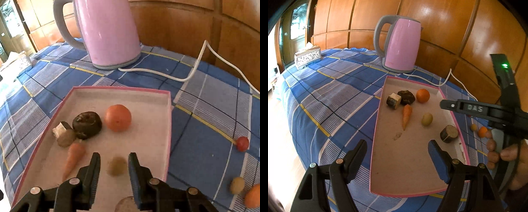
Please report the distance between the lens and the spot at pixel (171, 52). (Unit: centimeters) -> 35.5cm
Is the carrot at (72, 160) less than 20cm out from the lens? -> yep
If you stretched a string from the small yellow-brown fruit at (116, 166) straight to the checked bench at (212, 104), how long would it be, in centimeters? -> 21.0cm
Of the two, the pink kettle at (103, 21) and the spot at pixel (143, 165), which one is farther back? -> the pink kettle at (103, 21)
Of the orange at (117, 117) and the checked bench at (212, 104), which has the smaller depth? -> the orange
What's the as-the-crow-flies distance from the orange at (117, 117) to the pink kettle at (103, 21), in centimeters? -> 21.5cm
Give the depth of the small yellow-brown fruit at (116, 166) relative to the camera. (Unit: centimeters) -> 15.3cm
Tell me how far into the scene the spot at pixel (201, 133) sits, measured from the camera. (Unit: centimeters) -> 18.5cm
